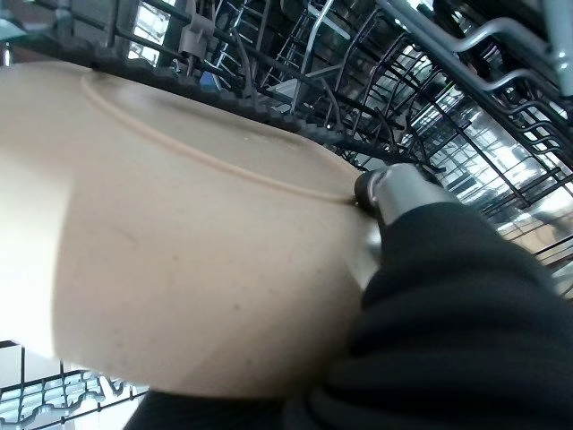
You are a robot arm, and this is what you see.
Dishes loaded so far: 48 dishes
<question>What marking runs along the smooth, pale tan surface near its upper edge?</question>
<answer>A thin curved line</answer>
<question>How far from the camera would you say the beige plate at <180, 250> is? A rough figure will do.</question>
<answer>60 millimetres</answer>
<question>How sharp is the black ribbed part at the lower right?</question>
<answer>Somewhat blurry</answer>
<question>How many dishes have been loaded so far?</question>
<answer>So far, 48 dishes have been loaded.</answer>
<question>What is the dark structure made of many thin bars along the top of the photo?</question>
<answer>It is a wire rack, like the ones in a dishwasher.</answer>
